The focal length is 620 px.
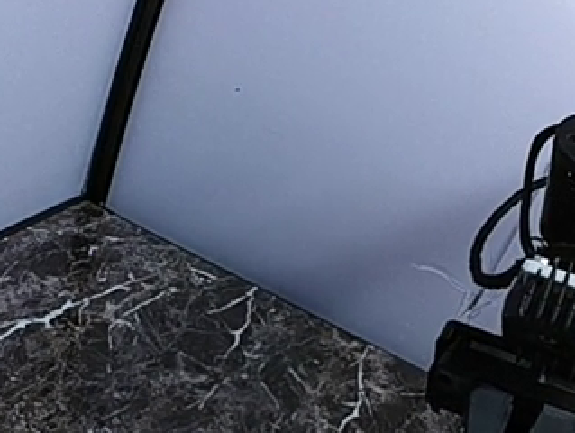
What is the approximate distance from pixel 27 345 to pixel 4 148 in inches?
10.66

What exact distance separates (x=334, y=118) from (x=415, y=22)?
170 millimetres

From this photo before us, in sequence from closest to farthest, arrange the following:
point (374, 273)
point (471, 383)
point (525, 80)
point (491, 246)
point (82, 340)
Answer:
point (471, 383) < point (82, 340) < point (525, 80) < point (491, 246) < point (374, 273)

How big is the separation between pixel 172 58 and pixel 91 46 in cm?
13.3

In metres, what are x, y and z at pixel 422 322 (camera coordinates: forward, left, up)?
(0.866, -0.194, -0.150)

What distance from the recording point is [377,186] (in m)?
0.84

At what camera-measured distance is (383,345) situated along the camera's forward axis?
895mm

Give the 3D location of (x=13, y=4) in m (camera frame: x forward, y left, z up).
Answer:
(0.624, 0.304, 0.244)

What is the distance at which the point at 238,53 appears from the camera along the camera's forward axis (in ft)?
2.82

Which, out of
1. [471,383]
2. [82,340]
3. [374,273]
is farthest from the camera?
[374,273]

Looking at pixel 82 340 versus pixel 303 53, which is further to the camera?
pixel 303 53

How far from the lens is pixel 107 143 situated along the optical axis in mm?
941

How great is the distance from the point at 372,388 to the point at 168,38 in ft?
1.89

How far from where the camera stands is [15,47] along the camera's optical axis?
2.160ft

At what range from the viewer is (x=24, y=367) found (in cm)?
55.1

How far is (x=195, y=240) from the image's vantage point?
3.145 ft

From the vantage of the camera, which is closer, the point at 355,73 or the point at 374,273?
the point at 355,73

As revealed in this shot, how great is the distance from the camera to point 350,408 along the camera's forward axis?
678mm

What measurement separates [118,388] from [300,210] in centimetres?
40.2

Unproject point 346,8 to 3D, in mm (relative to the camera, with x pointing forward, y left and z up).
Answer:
(795, -77, 279)

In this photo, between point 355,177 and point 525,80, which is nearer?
point 525,80

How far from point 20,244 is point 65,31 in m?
0.28

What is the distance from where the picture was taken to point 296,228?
89.5 centimetres
